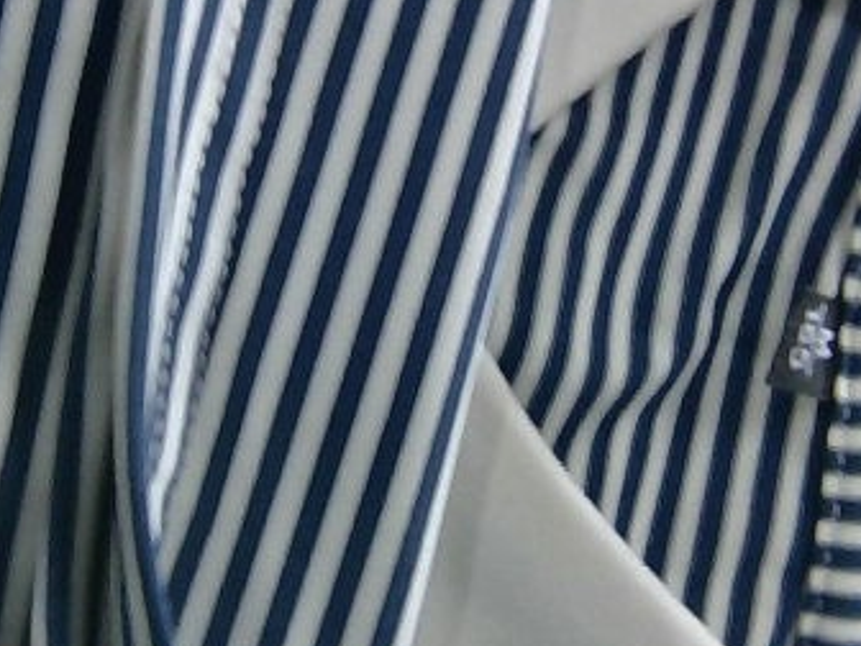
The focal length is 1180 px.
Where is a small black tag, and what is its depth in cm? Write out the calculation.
Pixel: (805, 357)
Opposite edges: (796, 394), (823, 295)
Size in the image = sqrt((823 - 796)^2 + (394 - 295)^2) = 103 px
Physical size ≈ 1.4 cm
Depth = focal length * physical size / size in the image = 1180 * 1.4 / 103 = 16.0 cm
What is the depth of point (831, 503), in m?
0.166
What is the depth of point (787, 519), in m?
0.167
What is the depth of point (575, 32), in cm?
15.3
